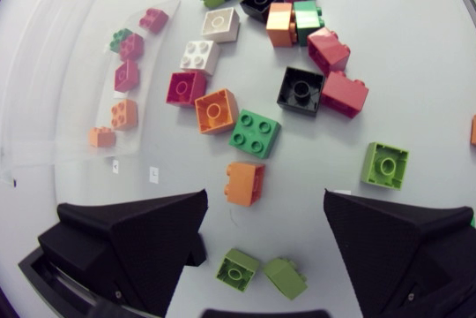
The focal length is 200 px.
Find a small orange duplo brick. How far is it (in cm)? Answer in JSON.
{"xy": [242, 189], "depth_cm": 14.5}
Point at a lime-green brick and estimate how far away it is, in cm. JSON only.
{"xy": [385, 157], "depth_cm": 13.1}
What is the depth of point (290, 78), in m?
0.160
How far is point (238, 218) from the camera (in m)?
0.177
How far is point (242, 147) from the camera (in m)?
0.159
